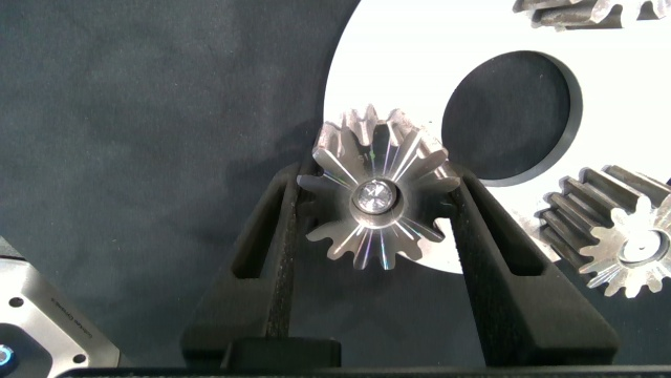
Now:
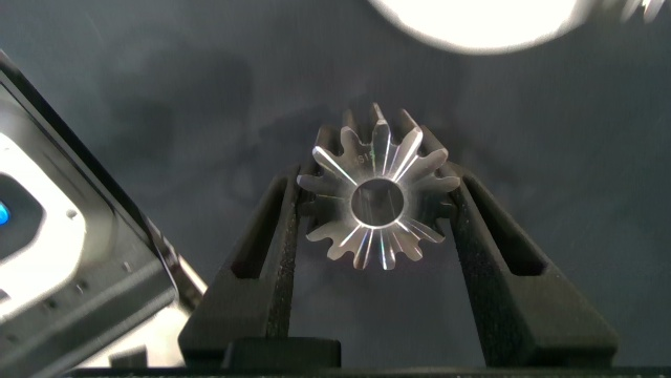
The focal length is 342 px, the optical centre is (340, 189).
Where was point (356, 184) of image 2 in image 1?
moved
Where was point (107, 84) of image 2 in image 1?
[124, 285]
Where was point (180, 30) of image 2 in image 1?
[197, 248]
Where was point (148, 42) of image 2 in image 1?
[165, 255]
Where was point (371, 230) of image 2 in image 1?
moved
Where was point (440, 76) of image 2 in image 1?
[441, 286]
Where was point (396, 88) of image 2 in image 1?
[400, 294]
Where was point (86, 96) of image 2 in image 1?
[103, 293]
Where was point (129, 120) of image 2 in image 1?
[144, 312]
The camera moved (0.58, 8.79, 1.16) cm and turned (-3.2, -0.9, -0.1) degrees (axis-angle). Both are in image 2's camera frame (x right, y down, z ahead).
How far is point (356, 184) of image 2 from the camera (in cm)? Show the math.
Same point in image 1: it moved, so can't triangulate
Depth by eye ~ 10.3 cm
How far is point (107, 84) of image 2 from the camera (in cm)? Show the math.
Same point in image 1: (124, 285)
Lens distortion: small
Without the rotation = (124, 285) rotated by (3.2, 0.9, 0.1) degrees = (134, 264)
Parallax in y = 264 - 84 = 180 px
Pixels from centre = 264 - 189 = 75 px
Depth = (focal length * move down - pixels from centre * move ahead) / parallax = (342 * 8.79 - 75 * 1.16) / 180 = (3006.18 - 87) / 180 = 2919.18 / 180 = 16.2 cm
